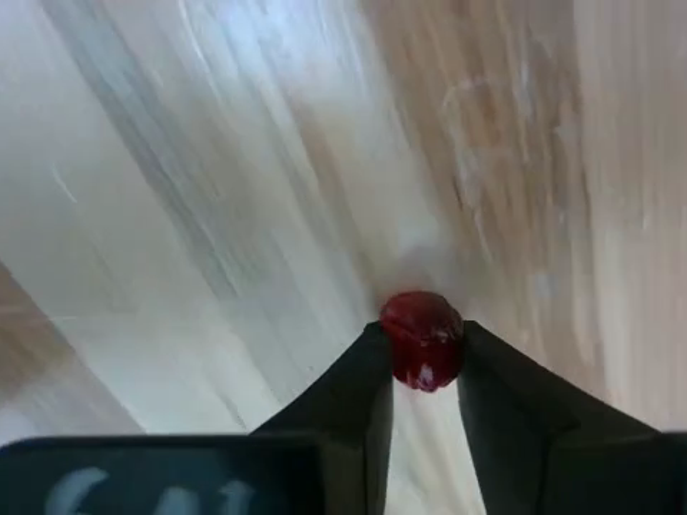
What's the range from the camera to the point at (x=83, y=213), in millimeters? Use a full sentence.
The point at (x=83, y=213) lies at roughly 107 mm from the camera.
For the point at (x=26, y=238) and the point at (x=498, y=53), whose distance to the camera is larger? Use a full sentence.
Between the point at (x=26, y=238) and the point at (x=498, y=53), the more distant from the lens is the point at (x=26, y=238).
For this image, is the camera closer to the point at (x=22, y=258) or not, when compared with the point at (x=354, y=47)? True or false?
false
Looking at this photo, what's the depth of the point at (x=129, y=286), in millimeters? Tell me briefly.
The point at (x=129, y=286) is at a depth of 116 mm.
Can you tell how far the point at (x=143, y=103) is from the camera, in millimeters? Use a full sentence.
The distance between the lens and the point at (x=143, y=103) is 94 mm.
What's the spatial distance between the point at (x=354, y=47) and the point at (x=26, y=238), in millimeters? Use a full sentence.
In the real scene, the point at (x=354, y=47) and the point at (x=26, y=238) are separated by 86 mm, point to point.
